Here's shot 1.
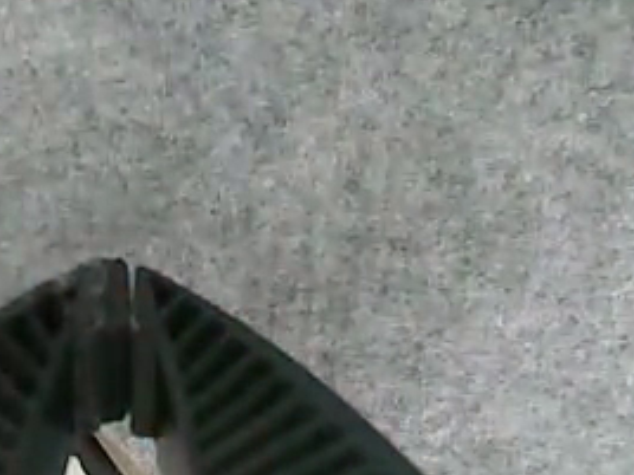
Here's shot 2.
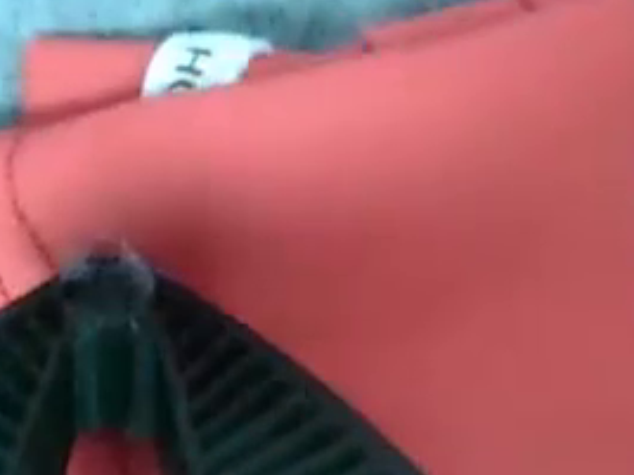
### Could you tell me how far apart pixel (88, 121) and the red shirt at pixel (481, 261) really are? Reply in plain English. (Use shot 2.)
Pixel (88, 121) and the red shirt at pixel (481, 261) sit about 45 mm from each other.

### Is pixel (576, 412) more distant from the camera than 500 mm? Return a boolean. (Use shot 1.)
False

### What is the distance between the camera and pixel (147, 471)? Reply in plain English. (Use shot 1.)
In camera coordinates, pixel (147, 471) has a depth of 258 mm.

